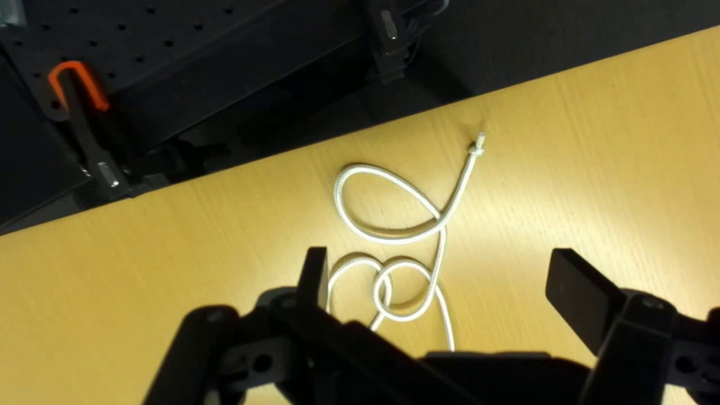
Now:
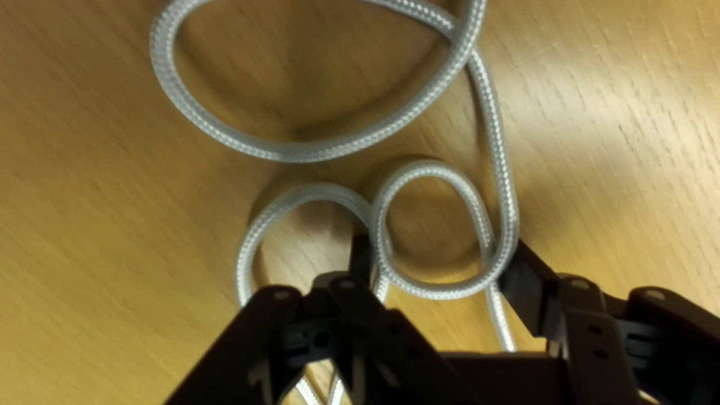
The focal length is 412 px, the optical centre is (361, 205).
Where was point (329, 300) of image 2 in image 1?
on the gripper
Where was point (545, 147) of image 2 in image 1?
[482, 262]
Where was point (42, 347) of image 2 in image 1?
[227, 300]
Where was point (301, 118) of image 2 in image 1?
[384, 226]
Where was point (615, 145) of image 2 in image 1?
[511, 268]
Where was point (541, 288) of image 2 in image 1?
on the gripper
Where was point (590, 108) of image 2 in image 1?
[503, 251]
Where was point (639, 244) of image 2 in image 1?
[518, 316]
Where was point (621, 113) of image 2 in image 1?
[515, 256]
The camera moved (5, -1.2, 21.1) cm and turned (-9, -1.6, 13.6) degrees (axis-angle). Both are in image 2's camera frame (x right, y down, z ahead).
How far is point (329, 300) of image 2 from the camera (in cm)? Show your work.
In image 1: it moves with the camera, so can't triangulate
Depth ≈ 12.0 cm
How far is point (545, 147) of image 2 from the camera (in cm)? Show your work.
In image 1: (482, 262)
Lens distortion: small
With the camera's turn undone = (482, 262) rotated by (9, 1.6, -13.6) degrees = (496, 166)
Disparity in x = 496 - 545 = -49 px
Pixels from centre = 496 - 361 = 135 px
Depth = (focal length * move right - pixels from centre * move ahead) / disparity = (412 * 5 - 135 * 21.1) / (-49) = (2060 - 2848.5) / (-49) = -788.5 / (-49) = 16.1 cm
